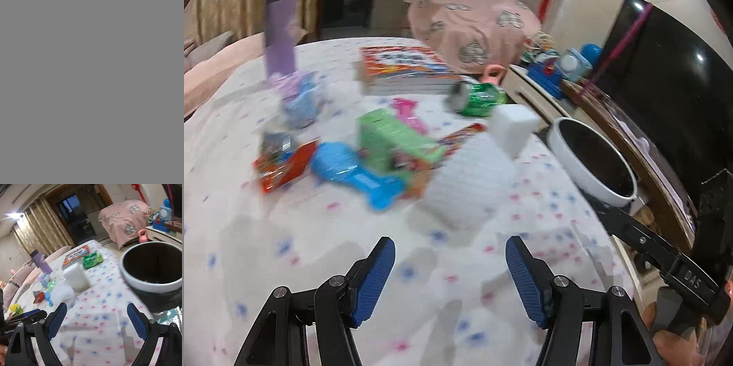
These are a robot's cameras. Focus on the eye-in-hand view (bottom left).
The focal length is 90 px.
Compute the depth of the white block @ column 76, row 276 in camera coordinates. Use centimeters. 22.0 cm.
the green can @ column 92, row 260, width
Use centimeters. 8.1 cm.
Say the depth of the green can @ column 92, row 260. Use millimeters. 317 mm.
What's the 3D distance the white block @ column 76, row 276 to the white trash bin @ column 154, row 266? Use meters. 0.284 m.
